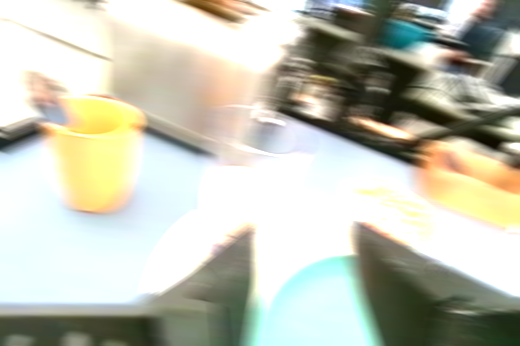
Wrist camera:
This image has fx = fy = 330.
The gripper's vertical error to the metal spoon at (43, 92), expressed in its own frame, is 1.5 inches up.
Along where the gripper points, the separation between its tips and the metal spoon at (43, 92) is 6.0 inches.
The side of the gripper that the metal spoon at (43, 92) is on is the left.
